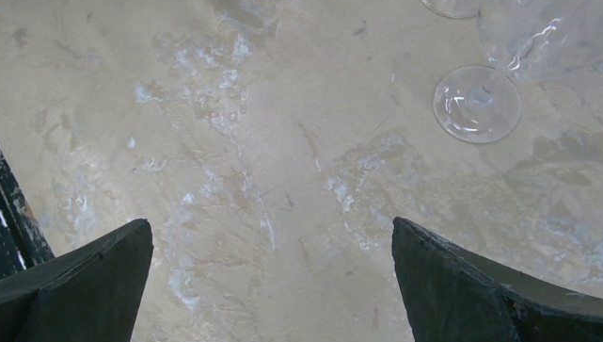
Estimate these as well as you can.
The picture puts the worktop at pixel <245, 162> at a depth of 34.4 cm.
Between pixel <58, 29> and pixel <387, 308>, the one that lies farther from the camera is pixel <58, 29>.
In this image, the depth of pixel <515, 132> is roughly 33.1 cm.
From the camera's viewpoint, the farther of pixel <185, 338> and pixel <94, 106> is pixel <94, 106>.
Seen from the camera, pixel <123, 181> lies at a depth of 35.0 cm.
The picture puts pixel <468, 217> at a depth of 31.9 cm.
